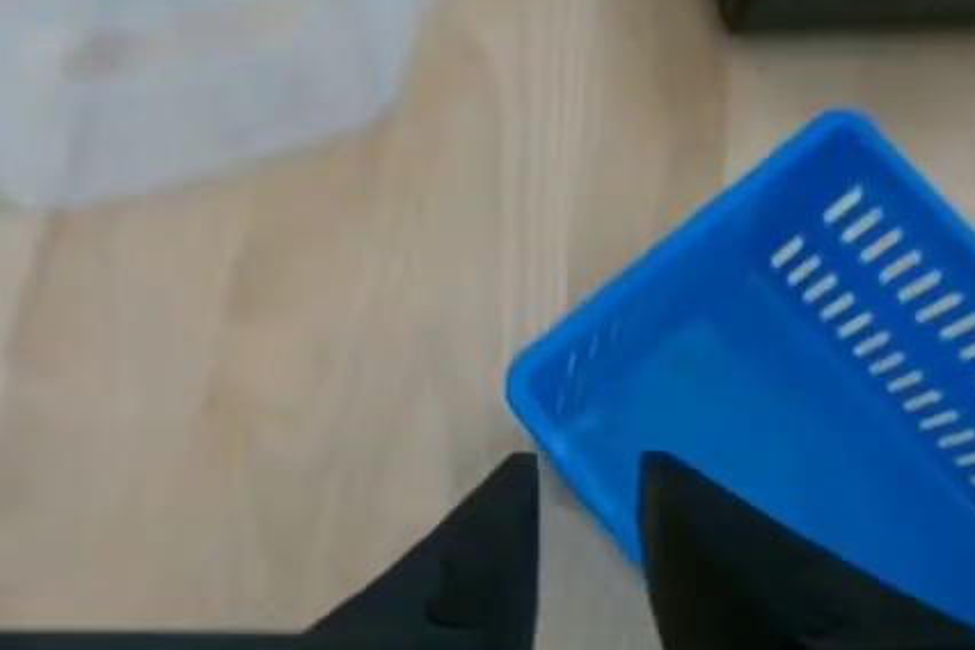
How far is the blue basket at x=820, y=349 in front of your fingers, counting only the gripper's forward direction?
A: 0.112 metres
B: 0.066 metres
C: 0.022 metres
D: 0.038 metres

A

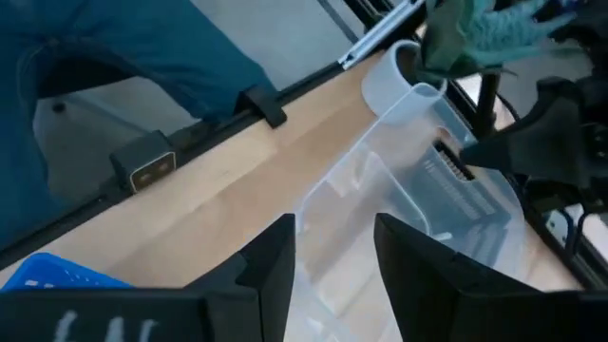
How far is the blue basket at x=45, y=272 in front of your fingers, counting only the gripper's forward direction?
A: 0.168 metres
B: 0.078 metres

B

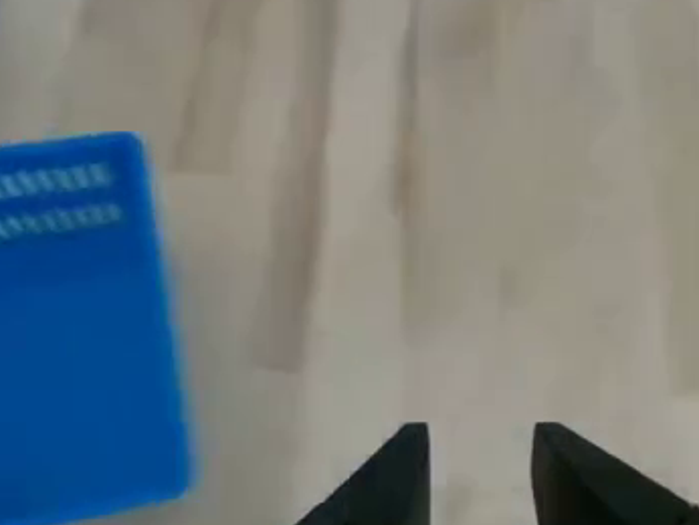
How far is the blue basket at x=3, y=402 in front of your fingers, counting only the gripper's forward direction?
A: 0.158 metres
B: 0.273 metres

A

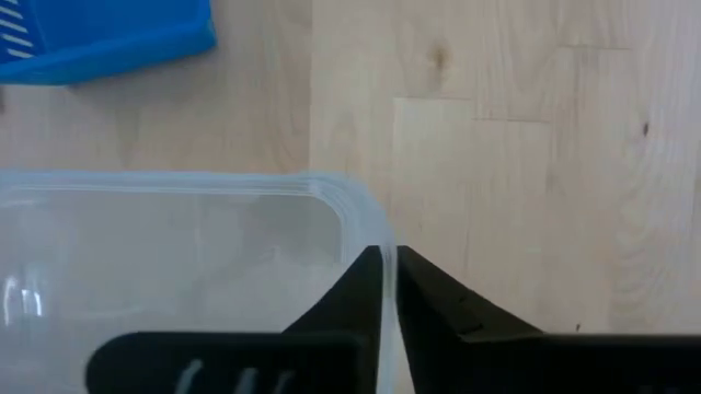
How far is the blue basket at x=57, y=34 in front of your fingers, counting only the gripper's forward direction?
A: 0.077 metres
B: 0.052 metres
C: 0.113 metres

C

